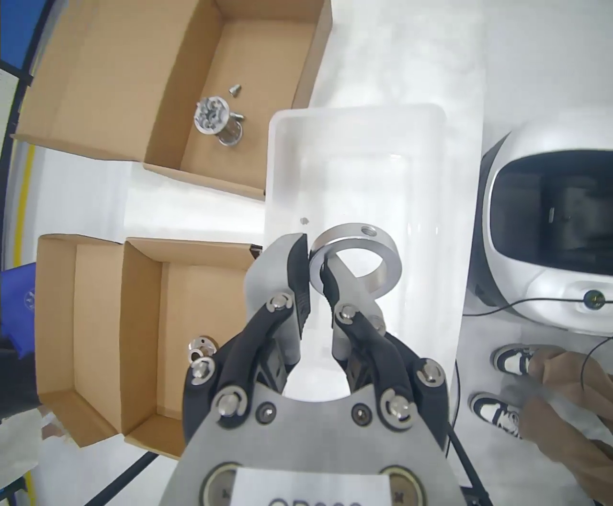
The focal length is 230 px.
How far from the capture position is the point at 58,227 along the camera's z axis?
1.029 metres

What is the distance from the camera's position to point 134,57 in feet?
1.084

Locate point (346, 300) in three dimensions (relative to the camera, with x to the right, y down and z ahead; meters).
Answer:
(0.018, 0.020, 0.100)

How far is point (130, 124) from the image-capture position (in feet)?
1.095

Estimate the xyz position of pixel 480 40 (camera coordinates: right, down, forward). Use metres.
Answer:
(0.257, -0.318, 0.303)

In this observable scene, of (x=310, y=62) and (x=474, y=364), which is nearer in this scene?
(x=310, y=62)

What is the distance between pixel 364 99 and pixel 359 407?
0.397 metres

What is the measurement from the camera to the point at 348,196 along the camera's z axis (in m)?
0.345

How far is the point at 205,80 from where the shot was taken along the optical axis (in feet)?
1.275

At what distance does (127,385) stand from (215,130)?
0.425m

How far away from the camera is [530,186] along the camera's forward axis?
0.580 metres

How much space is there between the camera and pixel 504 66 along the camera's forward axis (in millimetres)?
748

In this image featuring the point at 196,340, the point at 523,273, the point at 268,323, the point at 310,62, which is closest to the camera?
the point at 268,323

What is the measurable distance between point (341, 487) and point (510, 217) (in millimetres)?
784

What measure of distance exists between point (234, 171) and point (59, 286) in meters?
0.409

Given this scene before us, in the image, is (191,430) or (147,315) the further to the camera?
(147,315)

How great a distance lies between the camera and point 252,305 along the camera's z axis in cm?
10.0

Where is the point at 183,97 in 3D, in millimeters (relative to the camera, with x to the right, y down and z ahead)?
(-205, -262, 368)

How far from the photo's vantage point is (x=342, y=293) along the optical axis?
104 mm

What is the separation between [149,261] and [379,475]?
0.445m

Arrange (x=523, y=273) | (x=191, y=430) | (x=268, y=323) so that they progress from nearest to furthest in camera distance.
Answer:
1. (x=191, y=430)
2. (x=268, y=323)
3. (x=523, y=273)

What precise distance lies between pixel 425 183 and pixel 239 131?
11.64 inches

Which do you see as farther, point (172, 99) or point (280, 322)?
point (172, 99)
